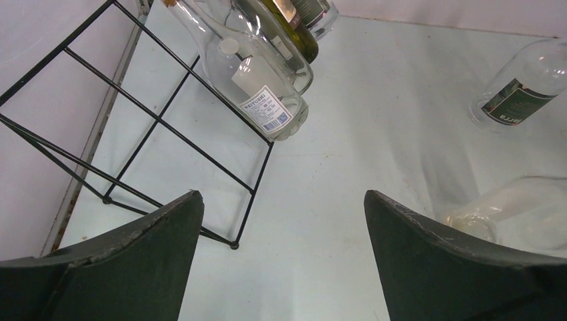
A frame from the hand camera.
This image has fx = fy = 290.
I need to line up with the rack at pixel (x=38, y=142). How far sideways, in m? 0.219 to the left
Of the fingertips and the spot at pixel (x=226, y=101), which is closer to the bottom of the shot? the fingertips
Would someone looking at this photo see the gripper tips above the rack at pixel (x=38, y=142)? no
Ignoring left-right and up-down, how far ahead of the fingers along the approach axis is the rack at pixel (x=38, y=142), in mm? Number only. 95
